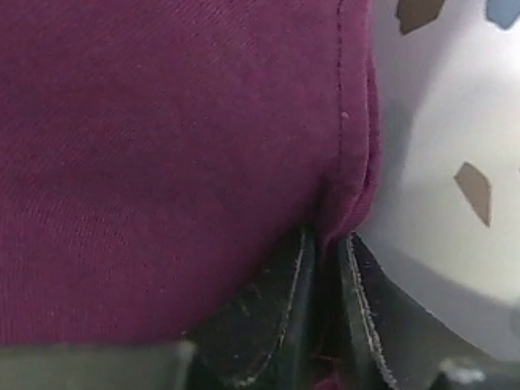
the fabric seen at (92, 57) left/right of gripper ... left
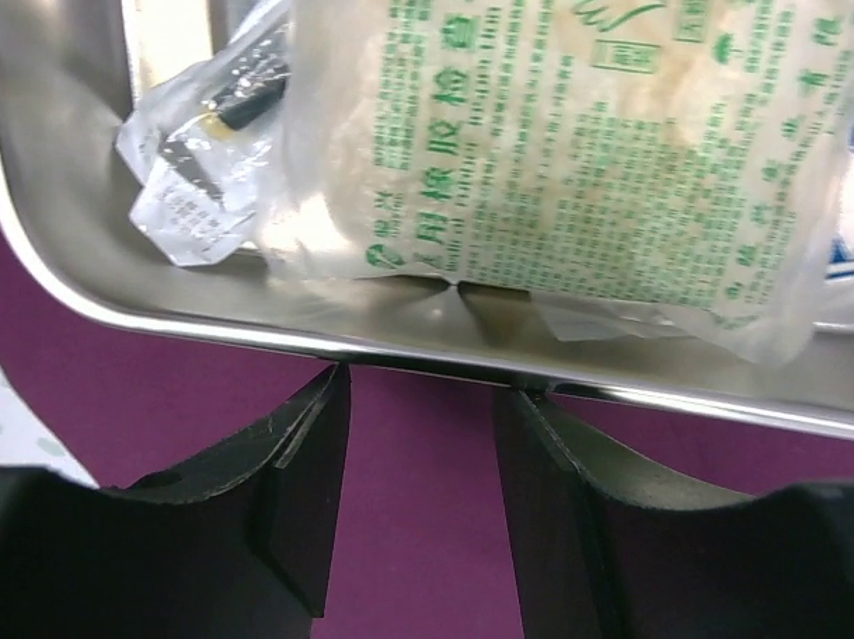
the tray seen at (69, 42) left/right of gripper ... left
